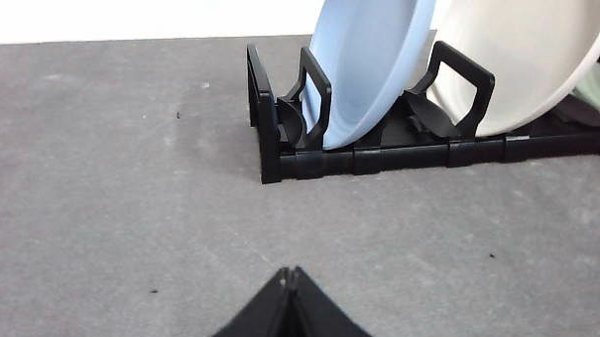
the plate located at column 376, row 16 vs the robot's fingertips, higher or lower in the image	Higher
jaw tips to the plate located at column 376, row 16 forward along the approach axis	32.1 centimeters
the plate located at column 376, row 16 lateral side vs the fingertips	Right
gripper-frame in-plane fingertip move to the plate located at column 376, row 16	7.5 centimeters to the right / 7.6 centimeters up
